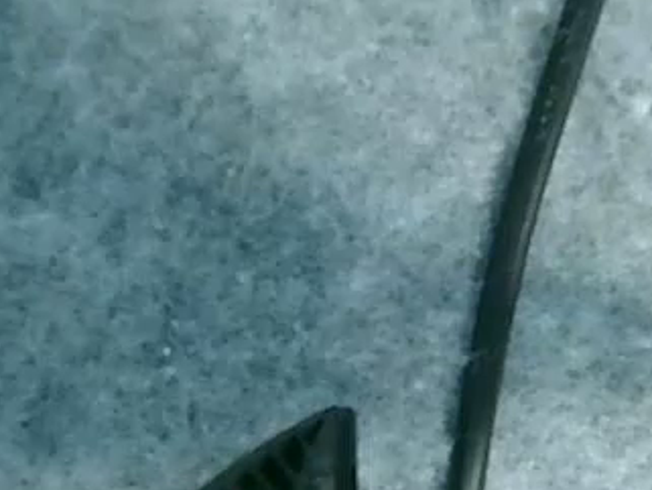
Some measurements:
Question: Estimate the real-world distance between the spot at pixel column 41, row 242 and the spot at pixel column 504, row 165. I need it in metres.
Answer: 0.07

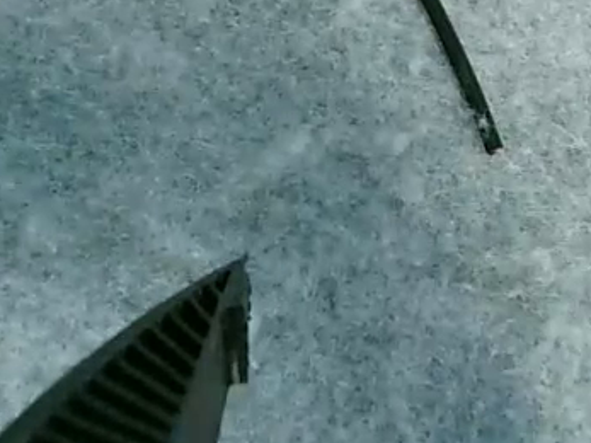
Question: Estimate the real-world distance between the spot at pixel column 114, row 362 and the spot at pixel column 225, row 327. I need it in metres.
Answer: 0.02

